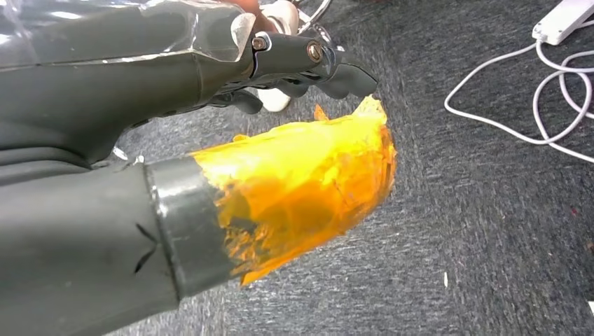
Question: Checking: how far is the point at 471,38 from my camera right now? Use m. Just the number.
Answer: 0.634

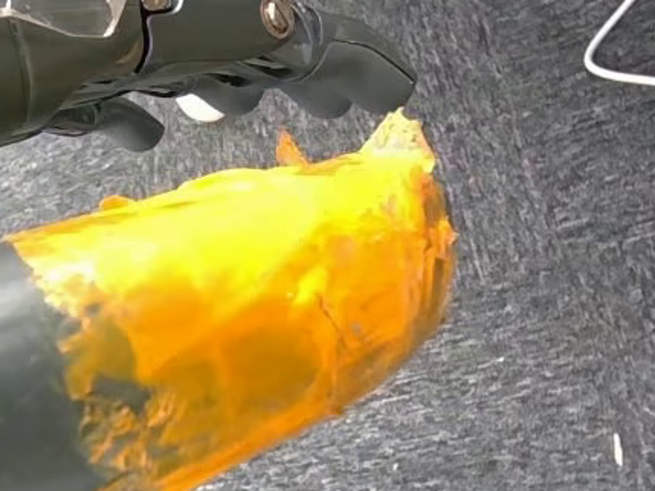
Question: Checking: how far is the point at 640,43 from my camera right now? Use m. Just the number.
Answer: 0.626

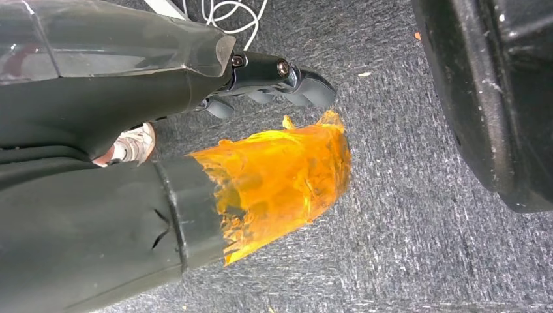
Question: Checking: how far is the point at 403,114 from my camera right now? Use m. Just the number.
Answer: 0.544

